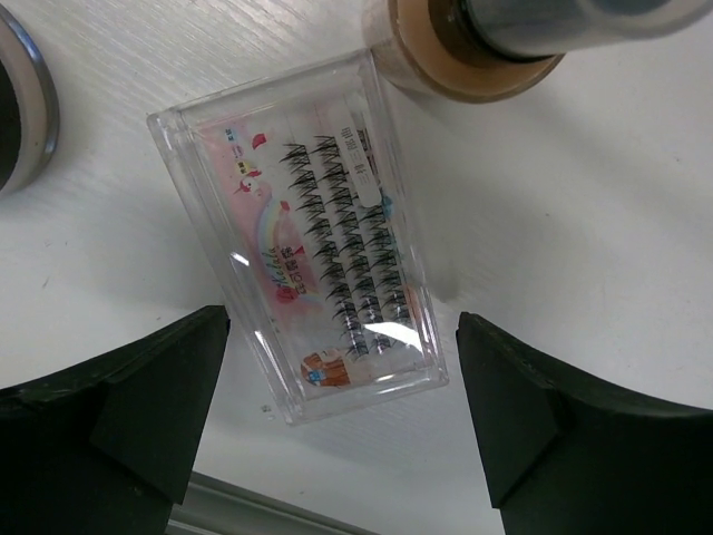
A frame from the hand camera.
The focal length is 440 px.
Q: i need the depth for point (353, 106)
(Unit: centimeters) Return JSON.
A: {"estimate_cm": 13.1}
Q: i need the depth for point (498, 207)
(Unit: centimeters) Return JSON.
A: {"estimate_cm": 14.8}
Q: i need the depth for point (631, 61)
(Unit: centimeters) Return JSON.
A: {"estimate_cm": 13.1}
